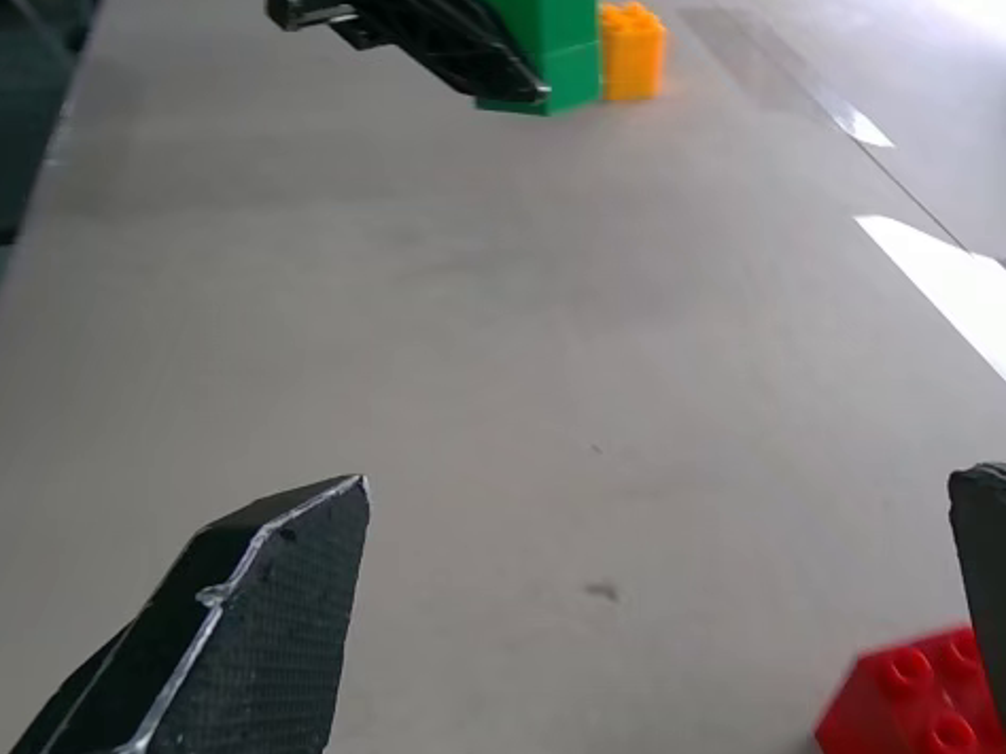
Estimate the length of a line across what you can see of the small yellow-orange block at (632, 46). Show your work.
Real span: about 5.0 cm
Edge pixels: (632, 1), (632, 100)
Span in pixels = 100 - 1 = 99 px
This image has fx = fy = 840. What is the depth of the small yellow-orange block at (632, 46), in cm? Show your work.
Depth = focal length * real span / span in pixels = 840 * 5.0 / 99 = 42.4 cm
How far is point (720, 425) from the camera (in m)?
0.273
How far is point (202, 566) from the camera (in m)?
0.071
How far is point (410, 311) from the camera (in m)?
0.305
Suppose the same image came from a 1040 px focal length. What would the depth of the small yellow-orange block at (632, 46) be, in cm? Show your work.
Depth = focal length * real span / span in pixels = 1040 * 5.0 / 99 = 52.5 cm
